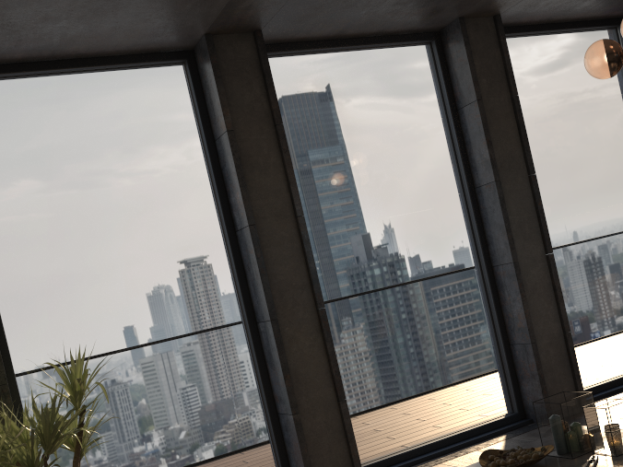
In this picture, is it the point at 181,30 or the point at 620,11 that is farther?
the point at 620,11

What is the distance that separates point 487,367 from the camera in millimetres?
5943

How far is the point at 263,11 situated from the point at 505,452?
9.55 ft

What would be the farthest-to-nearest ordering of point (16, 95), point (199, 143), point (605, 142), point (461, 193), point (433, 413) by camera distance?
point (605, 142) > point (461, 193) > point (433, 413) > point (199, 143) > point (16, 95)

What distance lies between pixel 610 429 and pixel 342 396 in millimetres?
2036

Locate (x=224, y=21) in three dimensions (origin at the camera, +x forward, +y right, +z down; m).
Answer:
(5.01, -0.51, -1.26)

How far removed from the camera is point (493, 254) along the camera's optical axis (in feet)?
19.7

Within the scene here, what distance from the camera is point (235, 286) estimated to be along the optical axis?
5278 millimetres

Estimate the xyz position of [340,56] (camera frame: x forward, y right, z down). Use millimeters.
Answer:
(5847, 208, -1238)

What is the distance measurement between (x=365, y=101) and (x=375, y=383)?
2.00 metres

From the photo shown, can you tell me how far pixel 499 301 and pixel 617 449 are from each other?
263 cm

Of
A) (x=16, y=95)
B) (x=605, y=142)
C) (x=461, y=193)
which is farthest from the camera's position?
(x=605, y=142)

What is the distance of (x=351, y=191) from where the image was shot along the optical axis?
225 inches

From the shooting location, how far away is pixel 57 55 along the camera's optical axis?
498 centimetres

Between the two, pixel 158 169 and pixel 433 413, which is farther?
pixel 433 413

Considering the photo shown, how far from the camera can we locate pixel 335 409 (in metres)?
5.13

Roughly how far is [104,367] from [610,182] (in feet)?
14.1

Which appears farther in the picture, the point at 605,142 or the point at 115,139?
the point at 605,142

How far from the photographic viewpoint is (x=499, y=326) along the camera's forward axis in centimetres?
599

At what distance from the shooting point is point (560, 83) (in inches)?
261

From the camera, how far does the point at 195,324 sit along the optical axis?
16.9 ft

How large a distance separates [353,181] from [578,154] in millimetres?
2081

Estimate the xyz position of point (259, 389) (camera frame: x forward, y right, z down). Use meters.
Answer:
(5.23, -0.34, 1.01)
